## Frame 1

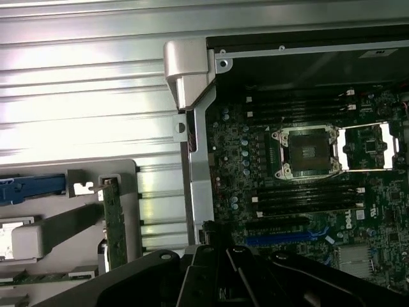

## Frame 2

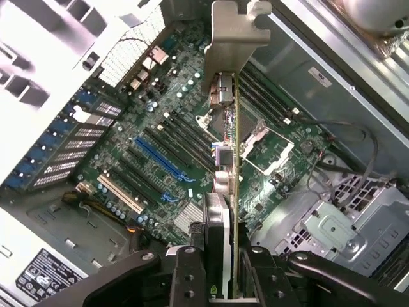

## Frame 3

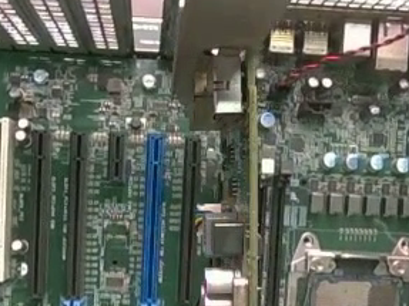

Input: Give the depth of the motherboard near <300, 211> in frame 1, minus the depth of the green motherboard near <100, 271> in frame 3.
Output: 51 mm
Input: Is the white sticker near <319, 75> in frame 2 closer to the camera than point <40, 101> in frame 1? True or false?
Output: True
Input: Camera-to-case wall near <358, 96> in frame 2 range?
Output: Approximately 257 mm
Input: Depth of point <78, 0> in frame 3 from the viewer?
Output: Approximately 229 mm
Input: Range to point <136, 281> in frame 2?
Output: Approximately 91 mm
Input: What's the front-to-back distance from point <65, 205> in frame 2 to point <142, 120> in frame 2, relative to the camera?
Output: Approximately 57 mm
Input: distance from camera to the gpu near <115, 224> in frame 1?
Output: Approximately 310 mm
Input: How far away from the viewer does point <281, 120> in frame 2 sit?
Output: Approximately 388 mm
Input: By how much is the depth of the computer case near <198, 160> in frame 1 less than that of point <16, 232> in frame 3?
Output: 75 mm
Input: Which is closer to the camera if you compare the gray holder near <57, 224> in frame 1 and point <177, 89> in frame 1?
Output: Point <177, 89> in frame 1
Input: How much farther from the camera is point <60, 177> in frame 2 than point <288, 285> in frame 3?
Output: 56 mm
